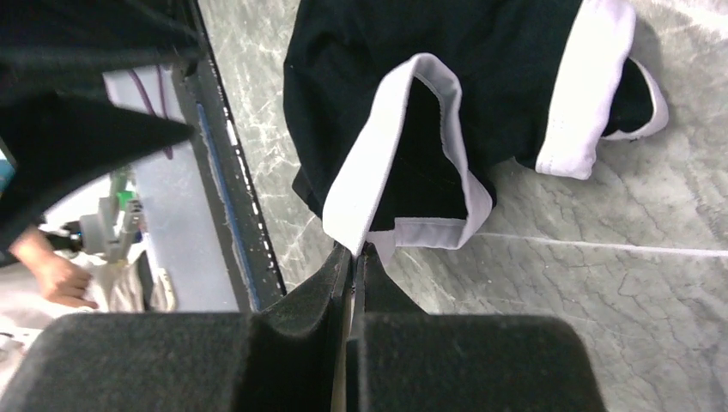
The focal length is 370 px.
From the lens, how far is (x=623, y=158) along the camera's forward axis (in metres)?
0.146

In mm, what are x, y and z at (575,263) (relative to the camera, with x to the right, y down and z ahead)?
(91, 26, 164)

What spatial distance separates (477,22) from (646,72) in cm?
6.8

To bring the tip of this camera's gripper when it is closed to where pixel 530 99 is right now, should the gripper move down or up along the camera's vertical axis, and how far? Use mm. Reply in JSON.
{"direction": "up", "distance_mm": 61}

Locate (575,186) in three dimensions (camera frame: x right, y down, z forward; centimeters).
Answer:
(8.9, -0.8, 16.0)

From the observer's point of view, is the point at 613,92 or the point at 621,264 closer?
the point at 613,92

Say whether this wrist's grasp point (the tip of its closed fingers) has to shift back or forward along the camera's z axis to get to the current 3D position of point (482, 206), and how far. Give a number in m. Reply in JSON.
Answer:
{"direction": "forward", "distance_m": 0.026}

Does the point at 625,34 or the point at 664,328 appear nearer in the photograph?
the point at 625,34

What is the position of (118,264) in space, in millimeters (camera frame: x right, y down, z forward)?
(-739, 178, 1083)

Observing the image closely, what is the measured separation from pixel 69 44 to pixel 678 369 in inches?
10.58

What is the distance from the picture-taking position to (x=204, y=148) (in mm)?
464

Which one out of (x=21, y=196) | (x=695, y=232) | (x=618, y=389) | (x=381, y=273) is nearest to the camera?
(x=381, y=273)

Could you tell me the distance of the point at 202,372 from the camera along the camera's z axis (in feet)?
0.101

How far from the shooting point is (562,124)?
13.1 centimetres

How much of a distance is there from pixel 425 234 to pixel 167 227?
1.989 feet

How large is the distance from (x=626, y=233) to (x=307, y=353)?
0.151 metres

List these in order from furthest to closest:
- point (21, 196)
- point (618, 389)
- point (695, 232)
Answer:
point (21, 196) > point (618, 389) > point (695, 232)

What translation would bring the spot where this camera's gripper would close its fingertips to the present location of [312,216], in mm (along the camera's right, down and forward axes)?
(-44, -8, 165)

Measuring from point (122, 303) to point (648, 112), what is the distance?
125.5cm

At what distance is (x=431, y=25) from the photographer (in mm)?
176

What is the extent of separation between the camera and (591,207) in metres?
0.157

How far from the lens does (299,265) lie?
0.341m

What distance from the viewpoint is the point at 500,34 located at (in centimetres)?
15.5

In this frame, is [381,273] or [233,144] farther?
[233,144]

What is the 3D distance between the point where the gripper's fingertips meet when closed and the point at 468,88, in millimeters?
88

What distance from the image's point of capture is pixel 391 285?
3.85 inches

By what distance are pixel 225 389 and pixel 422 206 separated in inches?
6.22
